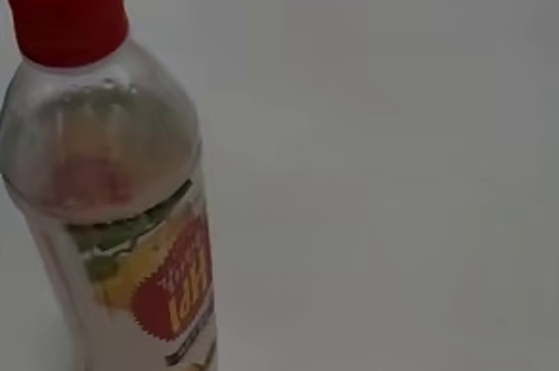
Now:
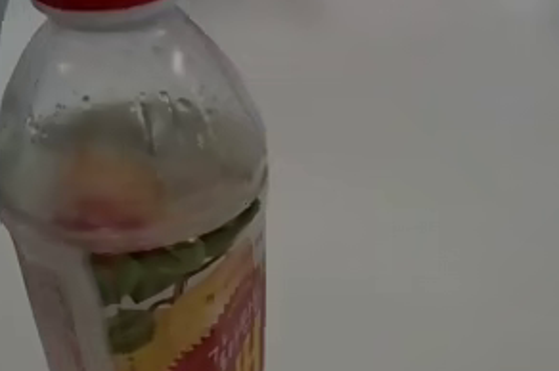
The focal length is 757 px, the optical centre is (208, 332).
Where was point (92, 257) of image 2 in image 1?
[69, 226]
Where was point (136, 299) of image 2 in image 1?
[103, 249]
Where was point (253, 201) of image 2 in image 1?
[185, 181]
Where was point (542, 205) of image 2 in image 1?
[492, 120]
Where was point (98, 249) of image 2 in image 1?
[72, 221]
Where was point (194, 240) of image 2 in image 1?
[140, 214]
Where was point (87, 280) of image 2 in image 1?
[67, 236]
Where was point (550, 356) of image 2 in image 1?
[467, 263]
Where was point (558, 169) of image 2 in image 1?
[515, 82]
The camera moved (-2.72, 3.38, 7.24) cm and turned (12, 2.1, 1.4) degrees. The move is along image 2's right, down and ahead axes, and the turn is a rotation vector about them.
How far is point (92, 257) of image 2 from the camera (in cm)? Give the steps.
In image 1: (69, 226)
Lens distortion: small
With the camera's turn undone = (69, 226) rotated by (-12, -2.1, -1.4) degrees = (40, 389)
Disparity in y = 389 − 257 = 132 px
Pixels from centre = 389 − 332 = 57 px
Depth = (focal length × move down − pixels from centre × move ahead) / disparity = (757 × 3.38 − 57 × 7.24) / 132 = (2558.66 − 412.68) / 132 = 2145.98 / 132 = 16.3 cm
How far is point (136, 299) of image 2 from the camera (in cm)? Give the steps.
In image 1: (103, 249)
Lens distortion: small
With the camera's turn undone = (103, 249) rotated by (-12, -2.1, -1.4) degrees = (74, 411)
Disparity in y = 411 − 299 = 112 px
Pixels from centre = 411 − 332 = 79 px
Depth = (focal length × move down − pixels from centre × move ahead) / disparity = (757 × 3.38 − 79 × 7.24) / 112 = (2558.66 − 571.96) / 112 = 1986.7 / 112 = 17.7 cm
